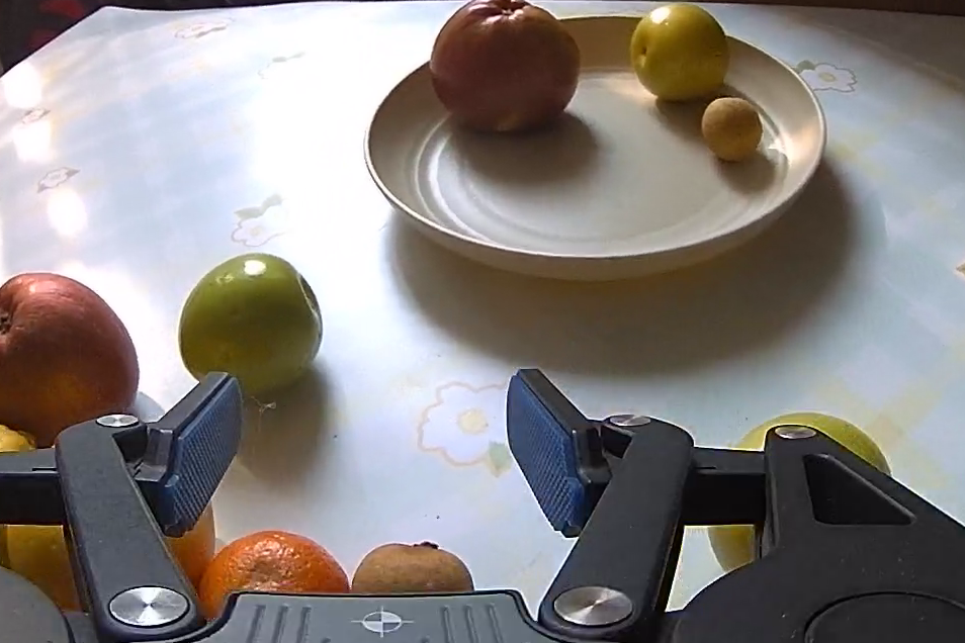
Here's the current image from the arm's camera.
Question: Identify the smaller object in real life: the red apple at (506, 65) or the yellow fruit at (680, 47).
A. the red apple
B. the yellow fruit
Answer: B.

Question: Seen from the camera, does the orange fruit at (264, 562) have to move closer or farther to get over to the yellow fruit at (680, 47)?
A. farther
B. closer
Answer: A.

Question: Which way, left or right, should the yellow fruit at (680, 47) be dragged across the image to reach the red apple?
A. left
B. right
Answer: A.

Question: The yellow fruit at (680, 47) needs to end up where the green fruit at (253, 320) is; how far left/right, up/down and forward/back should it go by the camera's axes?
A. left: 174 mm, up: 107 mm, back: 86 mm
B. right: 174 mm, down: 107 mm, back: 86 mm
C. left: 174 mm, down: 107 mm, back: 86 mm
D. right: 174 mm, up: 107 mm, back: 86 mm
Answer: C.

Question: Is the orange fruit at (264, 562) on the right-hand or left-hand side of the red apple in this picture?
A. right
B. left
Answer: B.

